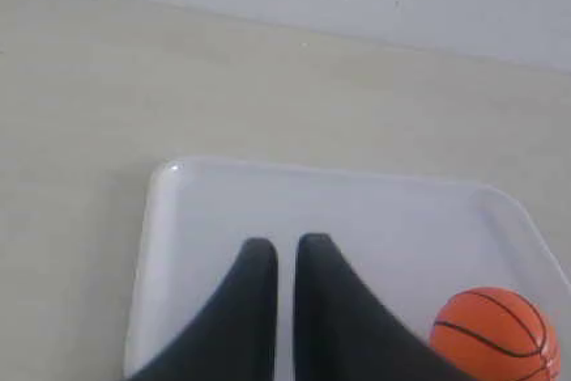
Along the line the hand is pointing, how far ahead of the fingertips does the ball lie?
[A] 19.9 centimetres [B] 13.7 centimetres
[B] 13.7 centimetres
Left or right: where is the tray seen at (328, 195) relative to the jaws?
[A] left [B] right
[B] right
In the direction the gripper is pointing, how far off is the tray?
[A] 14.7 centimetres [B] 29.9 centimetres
[B] 29.9 centimetres
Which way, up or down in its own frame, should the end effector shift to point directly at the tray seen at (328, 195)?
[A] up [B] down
[B] down
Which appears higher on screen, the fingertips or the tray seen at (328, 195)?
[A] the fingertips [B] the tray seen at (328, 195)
[B] the tray seen at (328, 195)
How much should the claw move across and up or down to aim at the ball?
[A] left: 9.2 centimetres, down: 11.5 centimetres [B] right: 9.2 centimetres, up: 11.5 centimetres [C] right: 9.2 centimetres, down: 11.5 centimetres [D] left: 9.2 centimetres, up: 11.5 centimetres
[C] right: 9.2 centimetres, down: 11.5 centimetres
